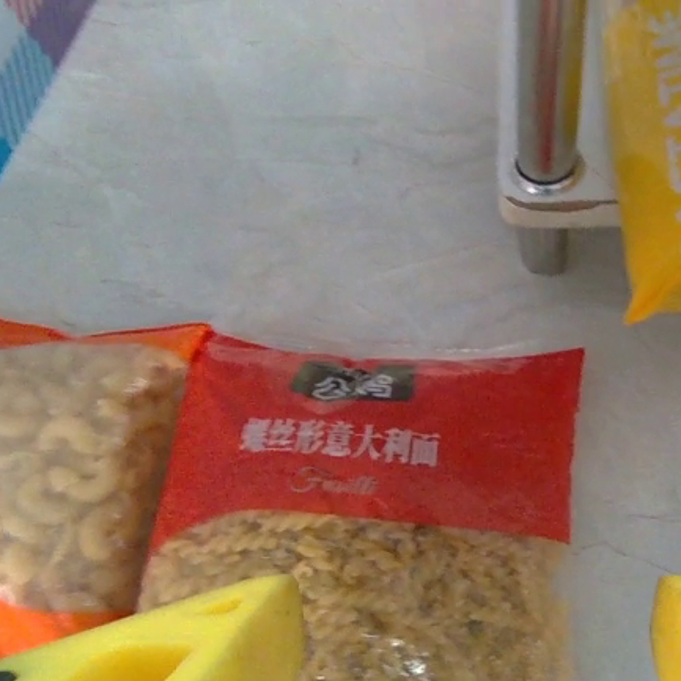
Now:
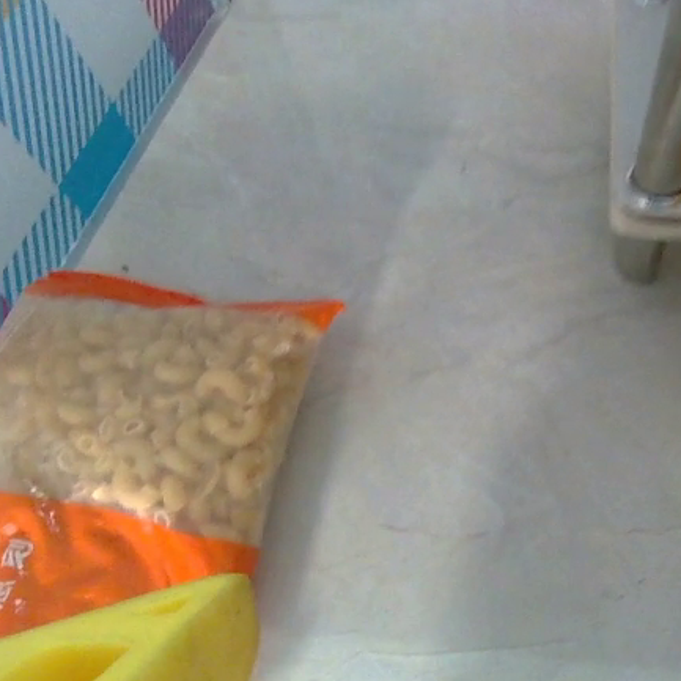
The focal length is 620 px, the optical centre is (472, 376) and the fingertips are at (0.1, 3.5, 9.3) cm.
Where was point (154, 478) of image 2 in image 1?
out of view
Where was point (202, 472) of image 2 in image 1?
[50, 536]
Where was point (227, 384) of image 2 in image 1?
[73, 433]
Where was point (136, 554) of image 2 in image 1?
out of view
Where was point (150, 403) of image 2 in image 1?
out of view
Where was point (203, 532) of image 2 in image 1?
[54, 605]
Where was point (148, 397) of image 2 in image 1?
out of view
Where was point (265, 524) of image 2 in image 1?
[136, 586]
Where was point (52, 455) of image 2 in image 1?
out of view
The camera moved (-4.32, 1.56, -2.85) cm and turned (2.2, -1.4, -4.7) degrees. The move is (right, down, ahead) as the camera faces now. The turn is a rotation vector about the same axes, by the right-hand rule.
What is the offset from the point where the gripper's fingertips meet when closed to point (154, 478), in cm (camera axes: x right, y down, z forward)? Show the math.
In image 1: out of view, so can't triangulate
Depth ≈ 25.7 cm
Right of the camera = (x − centre x) × depth ÷ focal length = (154 − 472) × 25.7 ÷ 620 = -13.2 cm
Down from the camera = (y − centre y) × depth ÷ focal length = (478 − 376) × 25.7 ÷ 620 = 4.2 cm
Offset = (right, down, depth) − fingertips = (-13.2, 4.2, 25.7) − (0.1, 3.5, 9.3) = (-13.3, 0.7, 16.4) cm
Is that point where the fingertips would close? no
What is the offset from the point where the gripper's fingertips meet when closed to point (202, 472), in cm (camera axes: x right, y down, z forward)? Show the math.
In image 1: (50, 536)
Lens distortion: small
With the camera's turn undone = (50, 536) rotated by (-2.2, 1.4, 4.7) degrees = (55, 524)
Parallax in x = 55 − 202 = -147 px
Pixels from centre = 55 − 472 = -417 px
Depth = (focal length × move right − pixels from centre × move ahead) ÷ parallax = (620 × (-4.32) − (-417) × (-2.85)) ÷ (-147) = (-2678.4 − 1188.45) ÷ (-147) = -3866.85 ÷ (-147) = 26.3 cm
Right of the camera = (x − centre x) × depth ÷ focal length = (202 − 472) × 26.3 ÷ 620 = -11.5 cm
Down from the camera = (y − centre y) × depth ÷ focal length = (472 − 376) × 26.3 ÷ 620 = 4.1 cm
Offset = (right, down, depth) − fingertips = (-11.5, 4.1, 26.3) − (0.1, 3.5, 9.3) = (-11.6, 0.6, 17.0) cm
Is that point where the fingertips would close? no
